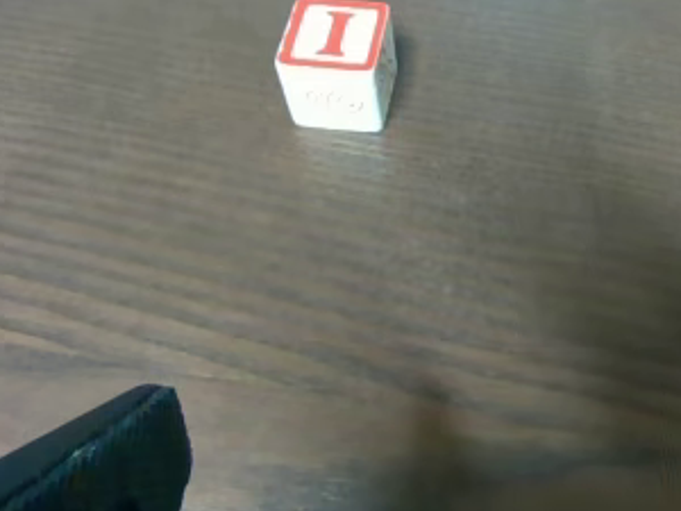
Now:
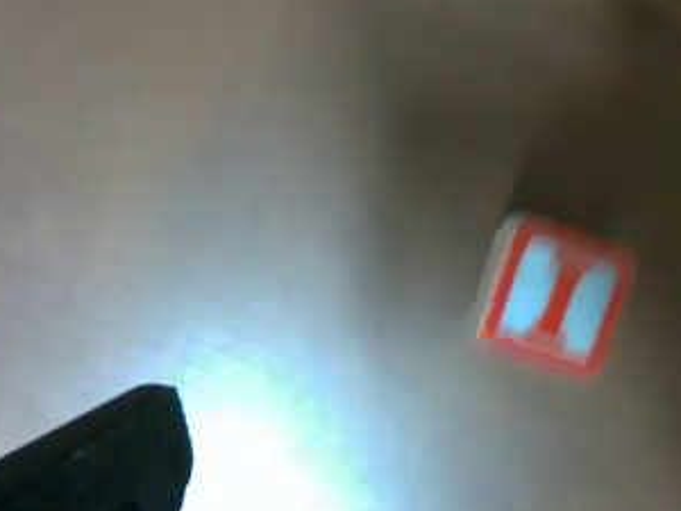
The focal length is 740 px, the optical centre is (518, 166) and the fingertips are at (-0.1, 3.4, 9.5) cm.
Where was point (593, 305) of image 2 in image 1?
[363, 30]
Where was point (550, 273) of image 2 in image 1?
[327, 21]
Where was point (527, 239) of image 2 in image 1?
[306, 7]
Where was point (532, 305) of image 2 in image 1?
[315, 40]
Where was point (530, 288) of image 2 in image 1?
[312, 31]
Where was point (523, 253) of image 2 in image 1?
[303, 14]
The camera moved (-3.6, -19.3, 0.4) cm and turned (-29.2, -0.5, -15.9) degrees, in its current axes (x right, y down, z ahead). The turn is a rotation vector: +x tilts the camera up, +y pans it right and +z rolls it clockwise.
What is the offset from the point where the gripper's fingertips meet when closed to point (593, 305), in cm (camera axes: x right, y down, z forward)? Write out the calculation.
Same point in image 1: (363, 30)
Lens distortion: small
Without the rotation = (363, 30) rotated by (29.2, 0.5, 15.9) degrees = (444, -495)
Parallax in y = -495 − 305 = -800 px
Pixels from centre = -495 − 166 = -661 px
Depth = (focal length × move down − pixels from centre × move ahead) ÷ parallax = (740 × (-19.3) − (-661) × 0.4) ÷ (-800) = (-14282 − (-264.4)) ÷ (-800) = -14017.6 ÷ (-800) = 17.5 cm
Right of the camera = (x − centre x) × depth ÷ focal length = (593 − 518) × 17.5 ÷ 740 = 1.8 cm
Down from the camera = (y − centre y) × depth ÷ focal length = (305 − 166) × 17.5 ÷ 740 = 3.3 cm
From the fingertips = (right, down, depth) − fingertips = (1.8, 3.3, 17.5) − (-0.1, 3.4, 9.5) = (1.9, -0.1, 8.0) cm
Is that point where the fingertips would close? no
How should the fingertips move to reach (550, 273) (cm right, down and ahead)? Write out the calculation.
Same point in image 1: (327, 21)
Lens distortion: small
Without the rotation = (327, 21) rotated by (29.2, 0.5, 15.9) degrees = (401, -524)
Parallax in y = -524 − 273 = -797 px
Pixels from centre = -524 − 166 = -690 px
Depth = (focal length × move down − pixels from centre × move ahead) ÷ parallax = (740 × (-19.3) − (-690) × 0.4) ÷ (-797) = (-14282 − (-276)) ÷ (-797) = -14006 ÷ (-797) = 17.6 cm
Right of the camera = (x − centre x) × depth ÷ focal length = (550 − 518) × 17.6 ÷ 740 = 0.8 cm
Down from the camera = (y − centre y) × depth ÷ focal length = (273 − 166) × 17.6 ÷ 740 = 2.5 cm
From the fingertips = (right, down, depth) − fingertips = (0.8, 2.5, 17.6) − (-0.1, 3.4, 9.5) = (0.9, -0.9, 8.1) cm
Is that point where the fingertips would close? no
